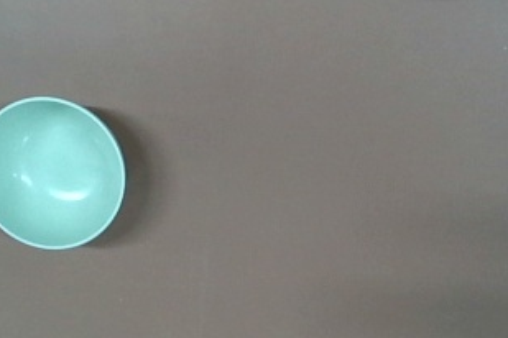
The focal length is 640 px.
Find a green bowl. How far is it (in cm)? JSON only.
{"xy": [46, 159], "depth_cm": 59.8}
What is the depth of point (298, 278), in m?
0.611
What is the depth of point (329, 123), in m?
0.576
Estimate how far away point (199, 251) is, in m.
0.613
